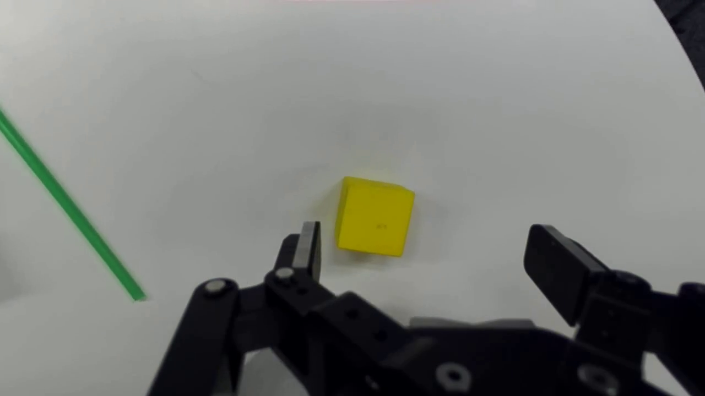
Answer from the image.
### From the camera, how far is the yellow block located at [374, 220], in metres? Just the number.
0.272

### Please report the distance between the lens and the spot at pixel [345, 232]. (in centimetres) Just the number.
27.3

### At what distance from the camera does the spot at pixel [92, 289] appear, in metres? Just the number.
0.314

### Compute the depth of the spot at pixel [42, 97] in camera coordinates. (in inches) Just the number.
11.5

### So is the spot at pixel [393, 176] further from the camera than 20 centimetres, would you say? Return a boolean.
True

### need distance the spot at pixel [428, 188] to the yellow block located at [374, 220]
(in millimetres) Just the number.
74

